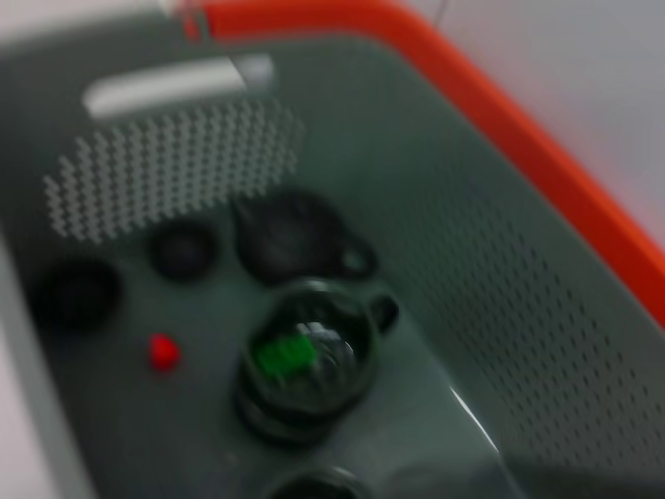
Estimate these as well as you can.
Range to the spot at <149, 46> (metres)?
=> 0.320 m
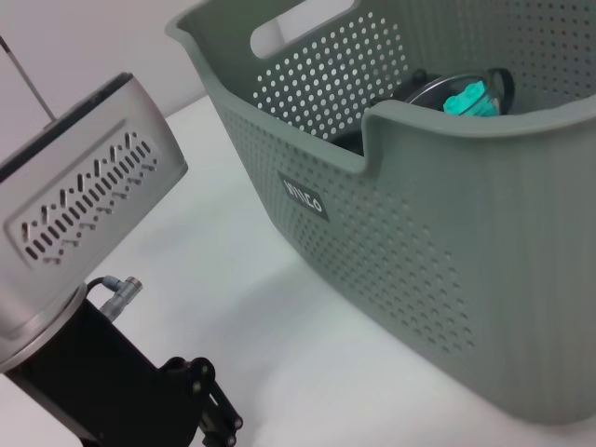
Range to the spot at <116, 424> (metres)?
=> 0.260 m
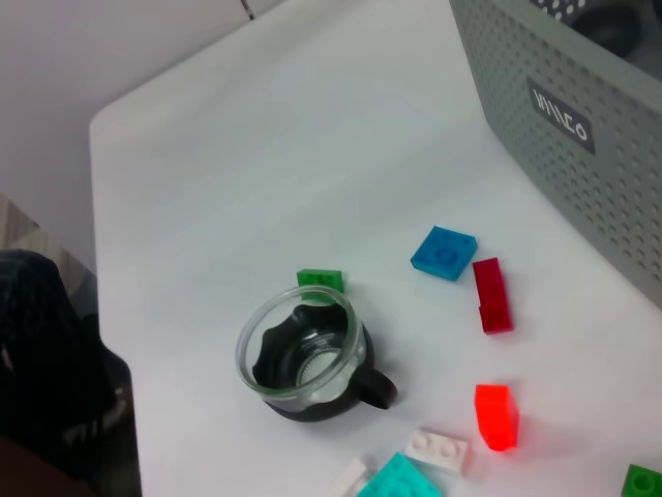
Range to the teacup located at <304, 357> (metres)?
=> 0.400 m
